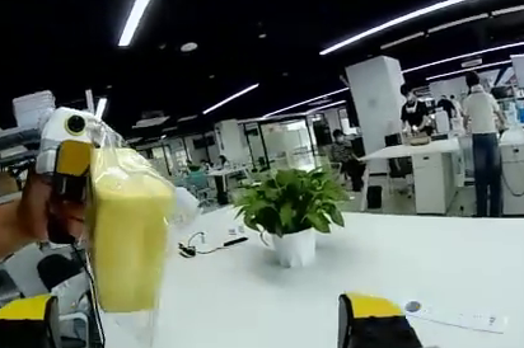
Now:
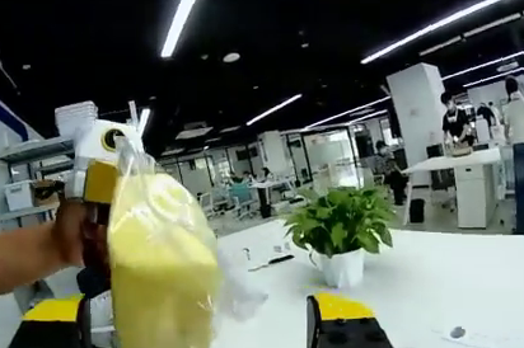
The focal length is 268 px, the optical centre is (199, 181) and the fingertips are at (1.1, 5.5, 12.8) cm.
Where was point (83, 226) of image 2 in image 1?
[49, 203]
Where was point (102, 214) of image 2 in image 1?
[71, 185]
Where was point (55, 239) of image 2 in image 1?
[20, 217]
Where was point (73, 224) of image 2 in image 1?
[39, 201]
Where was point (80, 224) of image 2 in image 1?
[46, 201]
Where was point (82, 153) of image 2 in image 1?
[48, 135]
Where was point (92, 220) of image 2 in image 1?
[60, 192]
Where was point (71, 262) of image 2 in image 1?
[37, 236]
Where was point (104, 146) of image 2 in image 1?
[68, 130]
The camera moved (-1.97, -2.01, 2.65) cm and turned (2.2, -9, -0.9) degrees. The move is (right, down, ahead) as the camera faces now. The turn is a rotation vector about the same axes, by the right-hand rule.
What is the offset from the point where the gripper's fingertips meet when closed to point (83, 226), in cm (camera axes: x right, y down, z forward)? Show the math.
In image 1: (49, 203)
Lens distortion: too large to triangulate
Depth ≈ 25.9 cm
Right of the camera ≈ -12.1 cm
Down from the camera ≈ 4.7 cm
Offset = (right, down, depth) − fingertips = (-12.1, 4.7, 25.9) − (1.1, 5.5, 12.8) = (-13.2, -0.8, 13.1) cm
If I closed now, would that point be between the fingertips? no
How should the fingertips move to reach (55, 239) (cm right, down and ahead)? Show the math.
In image 1: (20, 217)
Lens distortion: too large to triangulate
Depth ≈ 28.8 cm
Right of the camera ≈ -17.5 cm
Down from the camera ≈ 7.1 cm
Offset = (right, down, depth) − fingertips = (-17.5, 7.1, 28.8) − (1.1, 5.5, 12.8) = (-18.6, 1.6, 16.0) cm
If I closed now, would that point be between the fingertips? no
